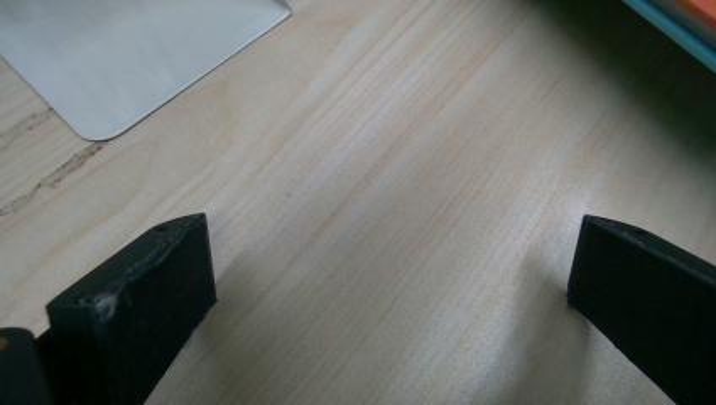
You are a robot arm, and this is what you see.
Operator: Depth to the point at (164,313), please.
A. 0.398m B. 0.120m C. 0.066m D. 0.218m
Robot: C
Operator: From the viewpoint of this shot, is the point at (86,100) under 0.2m away?
A. Yes B. No
Robot: A
Operator: Which object has the greater depth, the point at (166,169) or the point at (436,26)?
A. the point at (436,26) B. the point at (166,169)
Robot: A
Operator: Which object has the greater depth, the point at (654,125) or the point at (9,272)?
A. the point at (654,125) B. the point at (9,272)
Robot: A
Operator: Can you tell if the point at (216,215) is more than 0.044m away from the camera?
A. Yes B. No
Robot: A
Operator: Please compute the straight-line distance between the point at (436,26) and the point at (86,100).
A. 0.127m B. 0.069m
Robot: A
Operator: how far is it the point at (9,272) to the point at (166,169)
A. 0.082m B. 0.048m
Robot: B
